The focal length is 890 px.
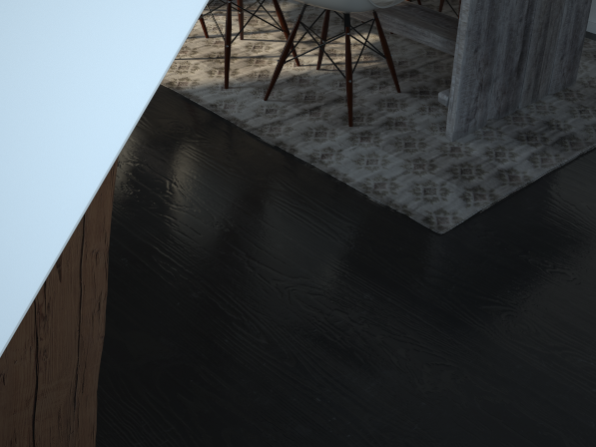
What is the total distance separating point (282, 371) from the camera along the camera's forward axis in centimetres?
217

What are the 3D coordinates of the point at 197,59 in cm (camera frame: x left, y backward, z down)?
(43, -379, -71)

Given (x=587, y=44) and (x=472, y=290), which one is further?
(x=587, y=44)

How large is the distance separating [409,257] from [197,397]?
807 mm

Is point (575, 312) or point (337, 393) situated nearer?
point (337, 393)

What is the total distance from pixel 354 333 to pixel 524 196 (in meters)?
0.94

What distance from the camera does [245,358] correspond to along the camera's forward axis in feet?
7.22

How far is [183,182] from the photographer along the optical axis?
9.57 ft

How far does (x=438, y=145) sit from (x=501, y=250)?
67 centimetres

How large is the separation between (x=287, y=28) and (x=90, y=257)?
2.76m

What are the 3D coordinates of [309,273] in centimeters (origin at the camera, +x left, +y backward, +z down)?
(-3, -251, 14)

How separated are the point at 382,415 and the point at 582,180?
137 centimetres

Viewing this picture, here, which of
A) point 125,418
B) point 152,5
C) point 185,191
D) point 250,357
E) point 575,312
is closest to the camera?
point 152,5

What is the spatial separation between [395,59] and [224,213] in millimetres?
1459

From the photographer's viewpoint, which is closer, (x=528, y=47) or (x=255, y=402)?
(x=255, y=402)

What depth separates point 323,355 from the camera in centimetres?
222

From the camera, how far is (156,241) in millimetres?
2619

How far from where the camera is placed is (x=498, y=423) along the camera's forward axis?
2036mm

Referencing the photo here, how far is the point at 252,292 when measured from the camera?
2.43 metres

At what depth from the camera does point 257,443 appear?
1.97 m

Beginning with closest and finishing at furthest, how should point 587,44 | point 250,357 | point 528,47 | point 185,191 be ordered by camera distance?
point 250,357
point 185,191
point 528,47
point 587,44

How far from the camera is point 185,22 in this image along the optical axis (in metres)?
0.30

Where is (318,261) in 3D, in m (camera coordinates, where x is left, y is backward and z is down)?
(-0.06, -2.56, 0.11)
